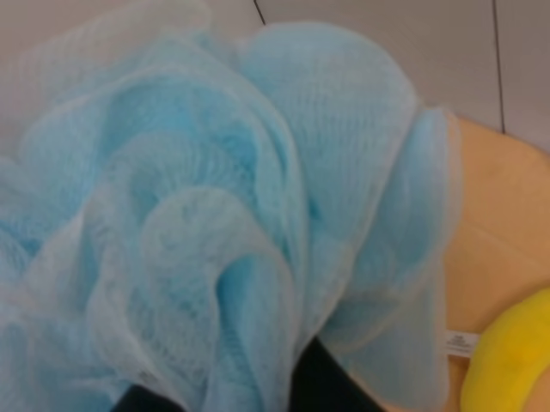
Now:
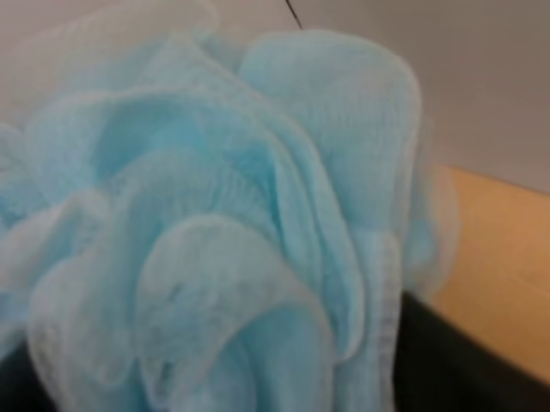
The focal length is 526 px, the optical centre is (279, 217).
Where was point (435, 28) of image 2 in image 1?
out of view
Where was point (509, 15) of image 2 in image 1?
out of view
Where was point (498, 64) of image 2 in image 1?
out of view
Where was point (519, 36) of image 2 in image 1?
out of view
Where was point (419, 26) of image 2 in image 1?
out of view
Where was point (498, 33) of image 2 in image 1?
out of view
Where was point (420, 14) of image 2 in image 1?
out of view
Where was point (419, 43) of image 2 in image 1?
out of view
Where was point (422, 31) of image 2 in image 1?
out of view
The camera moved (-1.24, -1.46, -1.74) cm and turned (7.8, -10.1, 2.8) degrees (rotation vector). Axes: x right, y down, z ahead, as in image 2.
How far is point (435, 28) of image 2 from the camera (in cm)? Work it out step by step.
Same point in image 1: out of view, so can't triangulate
Depth by eye ≈ 61.7 cm
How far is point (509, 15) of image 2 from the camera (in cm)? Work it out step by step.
Same point in image 1: out of view, so can't triangulate
Depth by eye ≈ 52.8 cm
